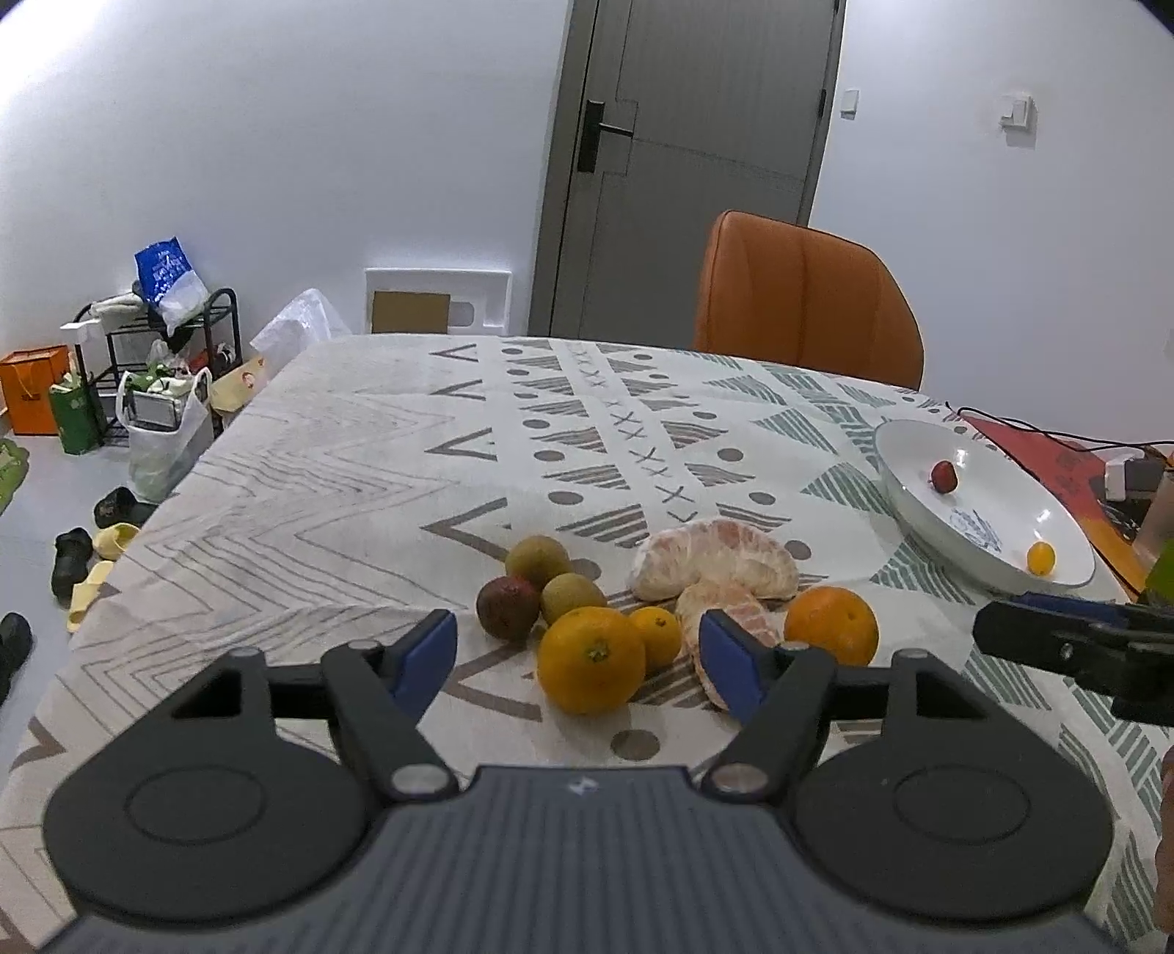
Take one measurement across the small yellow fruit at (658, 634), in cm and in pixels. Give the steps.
Real size ≈ 2.5 cm
Endpoints: (648, 606), (669, 664)
Size in the image = √((669 − 648)² + (664 − 606)²) = 62 px
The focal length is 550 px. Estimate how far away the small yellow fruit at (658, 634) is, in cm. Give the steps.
Depth = focal length × real size / size in the image = 550 × 2.5 / 62 = 22.2 cm
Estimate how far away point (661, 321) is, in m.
1.752
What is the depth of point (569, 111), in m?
1.337
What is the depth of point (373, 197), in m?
1.398
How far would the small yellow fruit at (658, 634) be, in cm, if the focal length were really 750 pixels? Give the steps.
Depth = focal length × real size / size in the image = 750 × 2.5 / 62 = 30.2 cm
